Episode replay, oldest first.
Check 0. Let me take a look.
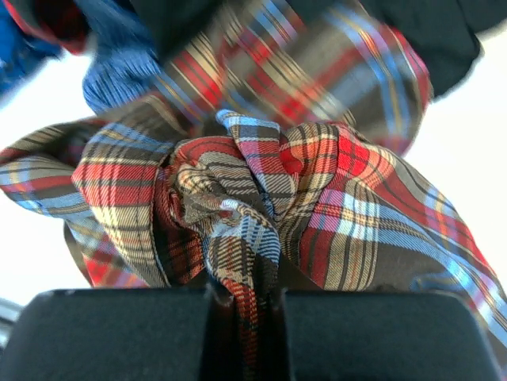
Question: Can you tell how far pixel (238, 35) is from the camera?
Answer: Its depth is about 274 millimetres.

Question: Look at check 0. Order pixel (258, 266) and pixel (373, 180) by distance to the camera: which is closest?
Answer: I'd say pixel (258, 266).

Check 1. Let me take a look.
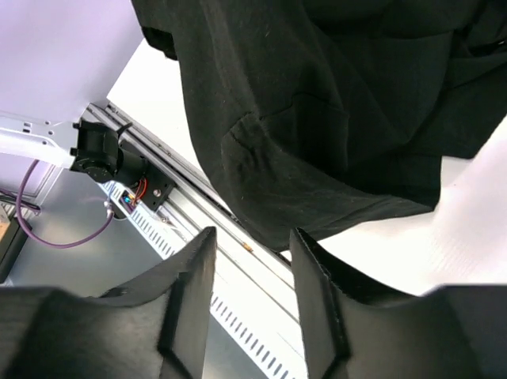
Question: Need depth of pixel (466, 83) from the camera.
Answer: Depth: 366 millimetres.

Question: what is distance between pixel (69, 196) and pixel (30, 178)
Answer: It comes to 137 millimetres.

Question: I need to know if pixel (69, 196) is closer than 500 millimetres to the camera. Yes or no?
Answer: no

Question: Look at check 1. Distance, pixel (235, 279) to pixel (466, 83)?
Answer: 398 millimetres

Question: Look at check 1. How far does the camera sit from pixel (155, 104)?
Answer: That's 665 millimetres.

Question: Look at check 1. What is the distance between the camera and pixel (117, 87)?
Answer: Pixel (117, 87) sits about 753 millimetres away.

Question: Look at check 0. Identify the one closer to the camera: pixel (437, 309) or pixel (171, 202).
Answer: The closer one is pixel (437, 309).

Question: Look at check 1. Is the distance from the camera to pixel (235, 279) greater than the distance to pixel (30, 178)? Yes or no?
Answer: no

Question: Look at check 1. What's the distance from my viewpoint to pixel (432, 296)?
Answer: Its depth is about 35 millimetres.

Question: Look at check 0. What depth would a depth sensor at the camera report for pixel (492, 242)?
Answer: About 323 millimetres from the camera.

